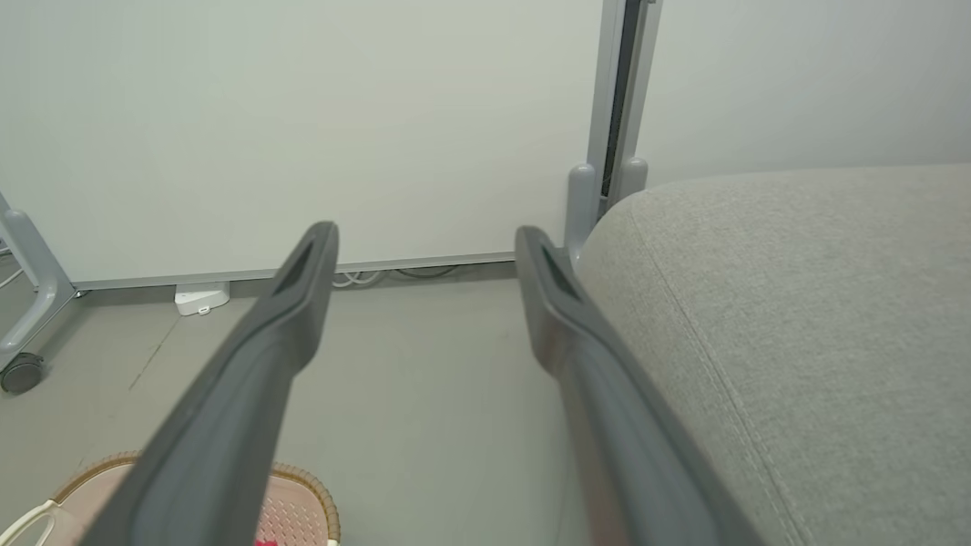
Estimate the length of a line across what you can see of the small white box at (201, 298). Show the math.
Real size ~ 9.5 cm
Opposite edges: (175, 300), (228, 297)
Apparent size = sqrt((228 - 175)**2 + (300 - 297)**2) = 53 px
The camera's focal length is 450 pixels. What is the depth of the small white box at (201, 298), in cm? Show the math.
Distance from the camera = focal length * real size / apparent size = 450 * 9.5 / 53 = 80.7 cm
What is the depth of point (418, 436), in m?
0.591
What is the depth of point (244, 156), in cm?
67.5
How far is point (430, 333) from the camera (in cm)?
74.4
